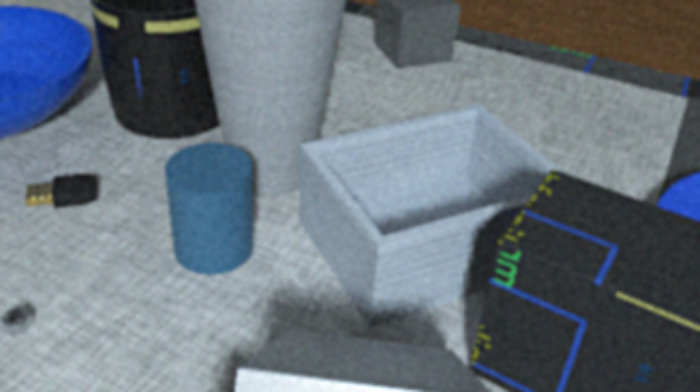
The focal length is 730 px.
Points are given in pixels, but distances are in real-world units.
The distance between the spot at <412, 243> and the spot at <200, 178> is 3.4 inches.
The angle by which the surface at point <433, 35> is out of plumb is 0°.
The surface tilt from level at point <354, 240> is 90°.
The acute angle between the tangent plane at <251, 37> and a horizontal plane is 83°.
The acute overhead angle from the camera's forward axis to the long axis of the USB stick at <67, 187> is 71°.
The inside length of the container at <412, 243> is 3.3 inches.
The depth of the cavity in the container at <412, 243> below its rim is 1.5 inches.
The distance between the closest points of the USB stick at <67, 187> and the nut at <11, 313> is 2.6 inches.
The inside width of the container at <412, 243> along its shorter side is 2.5 inches.
